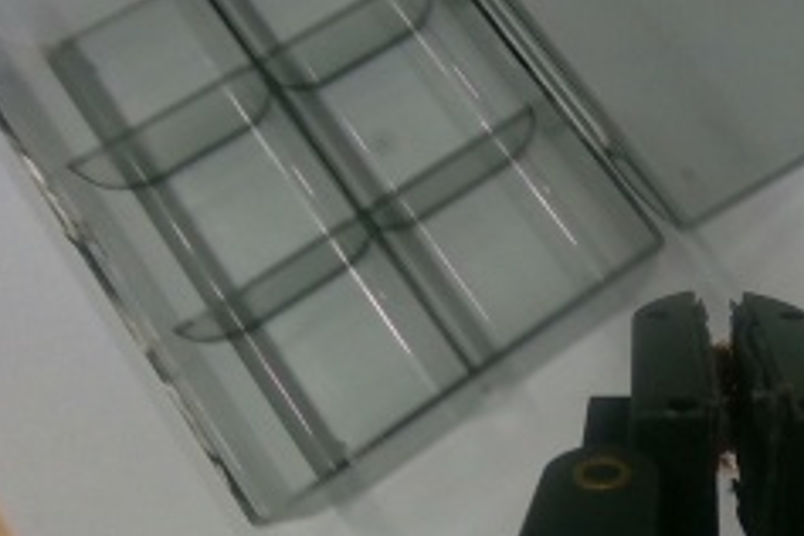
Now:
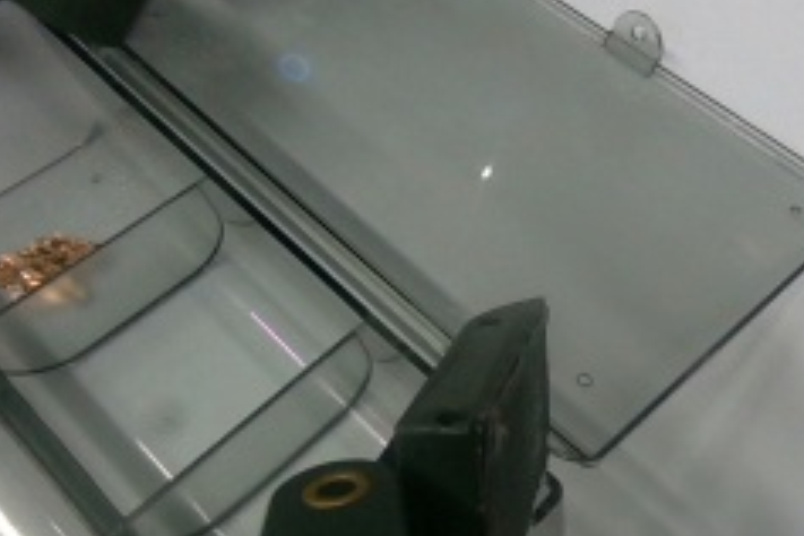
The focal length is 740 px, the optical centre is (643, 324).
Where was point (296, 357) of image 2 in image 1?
[480, 118]
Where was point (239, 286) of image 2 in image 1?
[437, 50]
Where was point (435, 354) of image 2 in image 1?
[597, 135]
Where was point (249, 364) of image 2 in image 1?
[440, 113]
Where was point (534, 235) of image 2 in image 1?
[662, 55]
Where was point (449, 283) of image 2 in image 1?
[592, 81]
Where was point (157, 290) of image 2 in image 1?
[379, 42]
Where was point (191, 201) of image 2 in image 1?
out of view
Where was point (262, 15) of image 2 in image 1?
out of view
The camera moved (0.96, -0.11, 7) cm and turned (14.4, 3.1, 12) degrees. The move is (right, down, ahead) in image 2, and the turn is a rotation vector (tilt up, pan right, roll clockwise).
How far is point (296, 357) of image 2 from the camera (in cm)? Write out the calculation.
Same point in image 1: (480, 118)
Lens distortion: small
Corrected for the turn = (480, 118) rotated by (-14.4, -3.1, -12) degrees = (424, 348)
Parallax in x = 424 - 296 = 128 px
Pixels from centre = 424 - 643 = -219 px
Depth = (focal length · move right - pixels from centre · move ahead) / parallax = (740 · 0.96 - (-219) · 7) / 128 = (710.4 - (-1533)) / 128 = 2243.4 / 128 = 17.5 cm
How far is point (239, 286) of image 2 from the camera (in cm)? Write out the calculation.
Same point in image 1: (437, 50)
Lens distortion: small
Corrected for the turn = (437, 50) rotated by (-14.4, -3.1, -12) degrees = (373, 293)
Parallax in x = 373 - 239 = 134 px
Pixels from centre = 373 - 643 = -270 px
Depth = (focal length · move right - pixels from centre · move ahead) / parallax = (740 · 0.96 - (-270) · 7) / 134 = (710.4 - (-1890)) / 134 = 2600.4 / 134 = 19.4 cm
